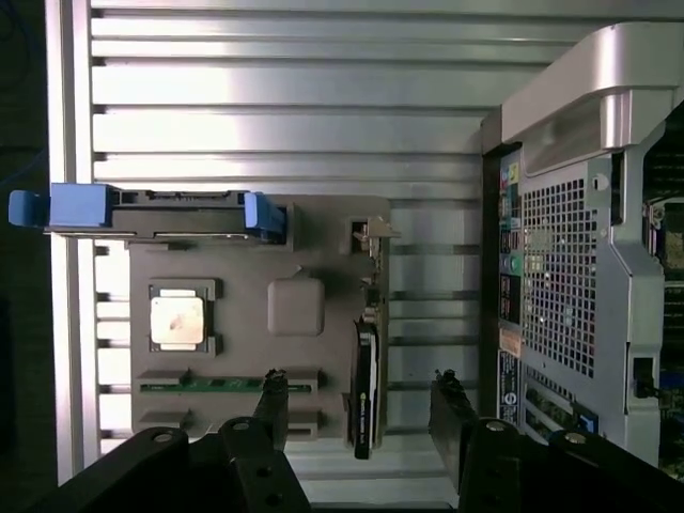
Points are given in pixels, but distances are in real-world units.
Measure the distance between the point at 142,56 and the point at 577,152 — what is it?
1.131 ft

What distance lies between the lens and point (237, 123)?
0.357 m

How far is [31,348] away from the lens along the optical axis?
1.196 m

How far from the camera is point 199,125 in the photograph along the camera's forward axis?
0.356 meters

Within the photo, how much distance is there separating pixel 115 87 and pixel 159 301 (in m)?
0.188

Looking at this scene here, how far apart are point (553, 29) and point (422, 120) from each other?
0.137m

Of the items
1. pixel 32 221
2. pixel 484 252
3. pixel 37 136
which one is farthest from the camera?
pixel 37 136

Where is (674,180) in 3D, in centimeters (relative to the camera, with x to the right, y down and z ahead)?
(27.8, -6.8, 34.7)

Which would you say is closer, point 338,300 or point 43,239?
point 338,300

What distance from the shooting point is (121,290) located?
1.178 feet

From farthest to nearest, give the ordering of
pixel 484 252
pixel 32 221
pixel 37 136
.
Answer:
pixel 37 136
pixel 484 252
pixel 32 221

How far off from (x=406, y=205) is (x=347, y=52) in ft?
0.456

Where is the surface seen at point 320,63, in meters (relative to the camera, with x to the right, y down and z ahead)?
(-0.018, -0.168, 0.356)

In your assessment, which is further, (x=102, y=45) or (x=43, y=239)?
(x=43, y=239)

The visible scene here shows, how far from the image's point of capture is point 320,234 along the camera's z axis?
13.96 inches

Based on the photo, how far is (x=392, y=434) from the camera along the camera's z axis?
37.0 centimetres

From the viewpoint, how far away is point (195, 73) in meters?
0.355

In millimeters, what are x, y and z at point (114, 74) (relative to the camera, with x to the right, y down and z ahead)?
(-192, -159, 354)

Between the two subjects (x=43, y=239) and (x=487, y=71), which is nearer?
(x=487, y=71)

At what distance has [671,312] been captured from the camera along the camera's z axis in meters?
0.351

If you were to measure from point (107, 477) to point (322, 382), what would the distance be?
288mm

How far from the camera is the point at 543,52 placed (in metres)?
0.357

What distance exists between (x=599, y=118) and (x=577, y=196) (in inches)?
1.79
